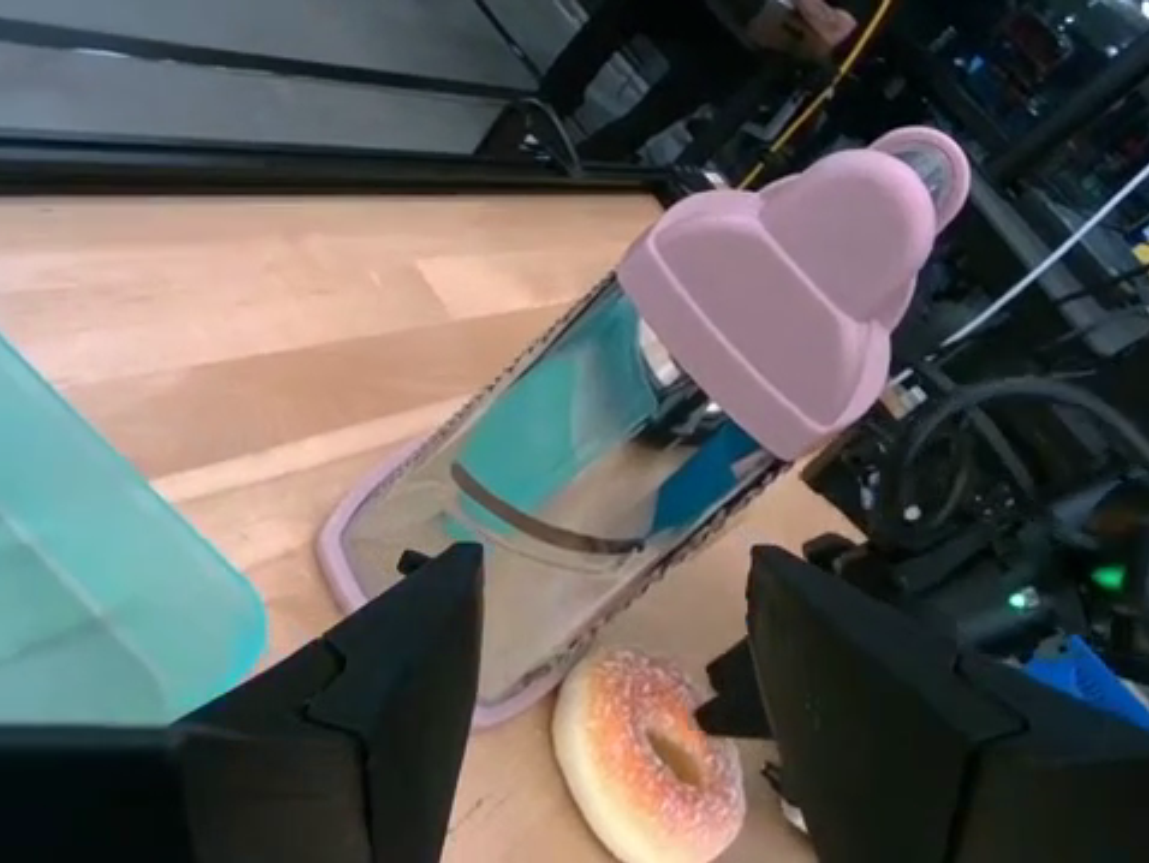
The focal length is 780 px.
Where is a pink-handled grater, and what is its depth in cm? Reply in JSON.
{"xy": [717, 359], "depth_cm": 20.6}
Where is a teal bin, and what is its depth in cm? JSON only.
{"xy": [1, 592], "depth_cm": 24.5}
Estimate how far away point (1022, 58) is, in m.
2.775
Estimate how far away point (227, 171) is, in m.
0.392
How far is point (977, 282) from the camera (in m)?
0.987
